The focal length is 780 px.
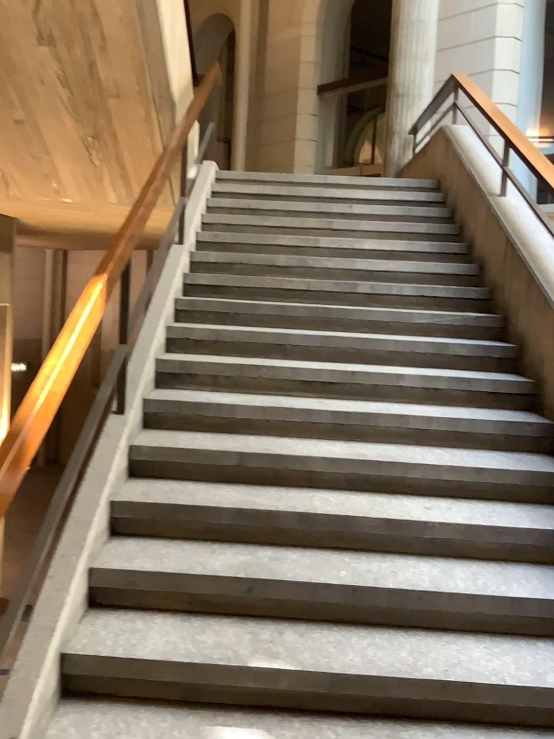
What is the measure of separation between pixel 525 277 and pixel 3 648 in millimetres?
3249

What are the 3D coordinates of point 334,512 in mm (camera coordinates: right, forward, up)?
(233, 3250, -581)

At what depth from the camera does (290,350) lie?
429 cm

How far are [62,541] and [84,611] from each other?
26 cm

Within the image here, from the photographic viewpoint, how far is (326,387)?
4044 mm

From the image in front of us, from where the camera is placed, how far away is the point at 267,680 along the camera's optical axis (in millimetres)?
2491

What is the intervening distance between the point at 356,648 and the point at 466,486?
1071mm

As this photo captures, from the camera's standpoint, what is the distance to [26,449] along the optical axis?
6.73 ft

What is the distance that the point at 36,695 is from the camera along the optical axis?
2.27m

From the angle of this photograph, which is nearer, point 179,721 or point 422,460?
point 179,721

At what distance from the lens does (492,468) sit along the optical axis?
3.58m

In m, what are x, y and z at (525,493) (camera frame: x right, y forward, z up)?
(1.06, 3.42, -0.53)

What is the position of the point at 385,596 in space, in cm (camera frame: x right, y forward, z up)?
(38, 281, -80)

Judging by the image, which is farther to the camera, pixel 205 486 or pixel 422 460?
pixel 422 460

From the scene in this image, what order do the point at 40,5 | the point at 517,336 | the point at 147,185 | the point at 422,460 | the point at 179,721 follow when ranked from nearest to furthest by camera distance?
the point at 179,721 → the point at 422,460 → the point at 147,185 → the point at 517,336 → the point at 40,5

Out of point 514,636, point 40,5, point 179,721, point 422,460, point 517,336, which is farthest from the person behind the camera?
point 40,5

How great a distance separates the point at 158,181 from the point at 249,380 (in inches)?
43.8

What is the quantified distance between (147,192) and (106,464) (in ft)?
5.10

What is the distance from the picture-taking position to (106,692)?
253 centimetres

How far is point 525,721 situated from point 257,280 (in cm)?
307

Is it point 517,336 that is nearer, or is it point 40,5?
point 517,336

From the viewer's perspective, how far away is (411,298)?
483 centimetres

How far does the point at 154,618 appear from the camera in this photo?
2.71 meters
